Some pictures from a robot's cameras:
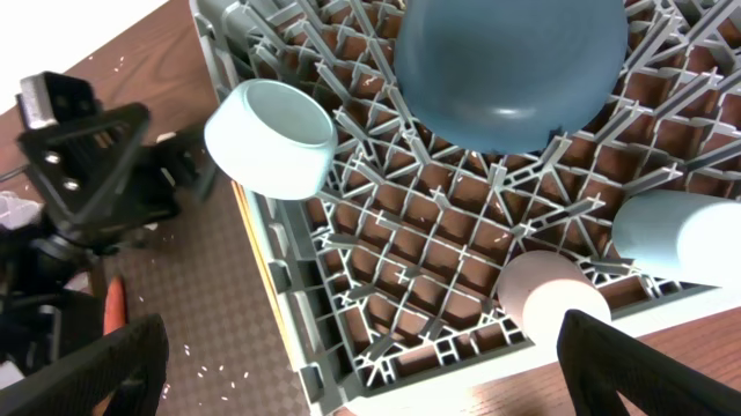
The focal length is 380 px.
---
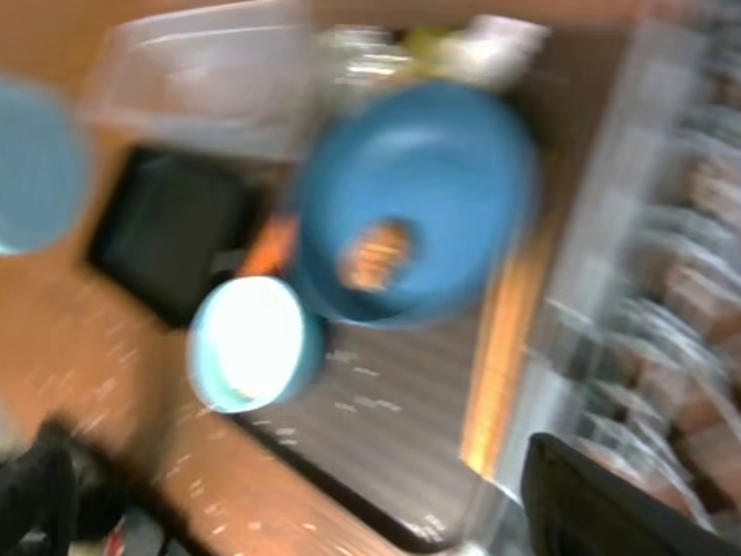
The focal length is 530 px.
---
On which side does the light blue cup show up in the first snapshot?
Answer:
right
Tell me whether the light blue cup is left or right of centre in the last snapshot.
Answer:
left
